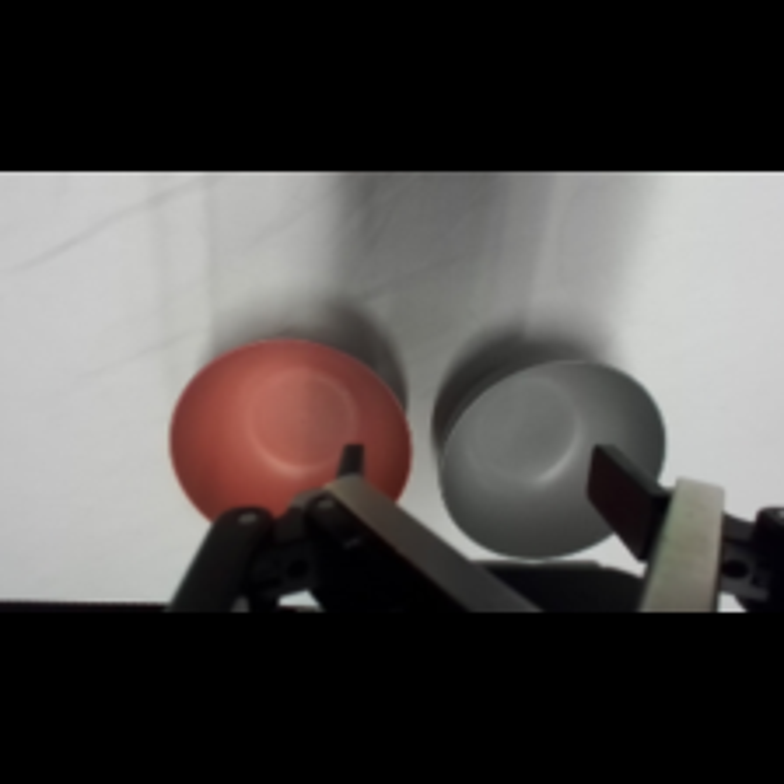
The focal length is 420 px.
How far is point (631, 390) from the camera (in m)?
0.314
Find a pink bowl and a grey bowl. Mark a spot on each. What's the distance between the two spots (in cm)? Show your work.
Pink bowl: at (288, 432), depth: about 36.1 cm
Grey bowl: at (551, 442), depth: about 37.9 cm
Offset in the image plane: about 23.1 cm
Depth offset = 37.9 - 36.1 = 1.8 cm
Straight-line distance = sqrt(offset in the image plane^2 + depth offset^2) = sqrt(23.1^2 + 1.8^2) = 23.2 cm
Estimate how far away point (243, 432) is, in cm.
35.5
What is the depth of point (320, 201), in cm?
30.4
